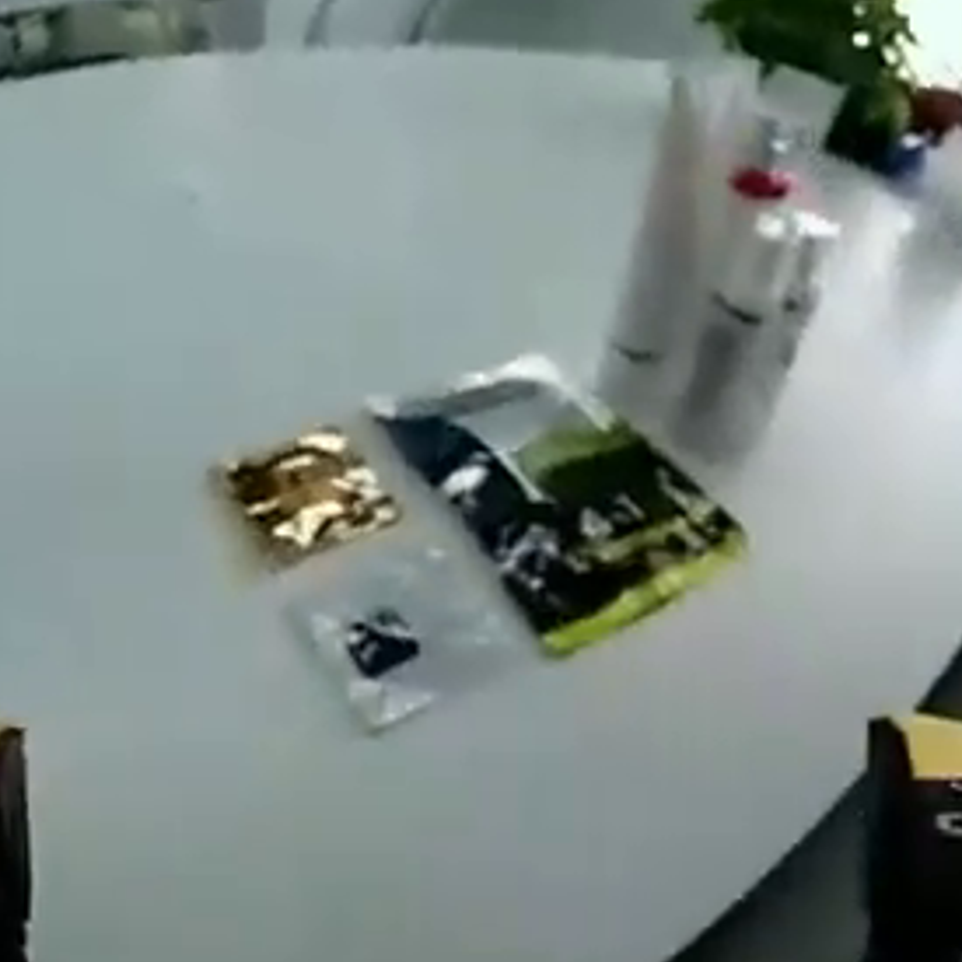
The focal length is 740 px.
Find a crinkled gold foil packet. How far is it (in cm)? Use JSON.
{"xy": [306, 498], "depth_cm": 31.1}
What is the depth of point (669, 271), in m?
0.34
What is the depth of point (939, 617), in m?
0.28
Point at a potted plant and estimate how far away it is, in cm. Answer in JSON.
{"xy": [806, 8], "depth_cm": 86.4}
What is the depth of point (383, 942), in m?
0.17
